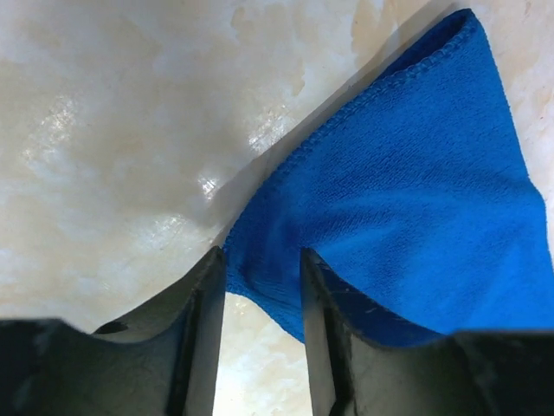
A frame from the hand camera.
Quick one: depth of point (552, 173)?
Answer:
About 21.1 centimetres from the camera.
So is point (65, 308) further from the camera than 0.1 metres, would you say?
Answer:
yes
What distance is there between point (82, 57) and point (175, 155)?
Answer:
About 4.2 centimetres.
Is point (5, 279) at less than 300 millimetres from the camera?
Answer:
yes
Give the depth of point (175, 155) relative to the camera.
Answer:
Point (175, 155) sits about 13.5 centimetres away.
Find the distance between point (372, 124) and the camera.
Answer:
I'd say 15.0 centimetres.
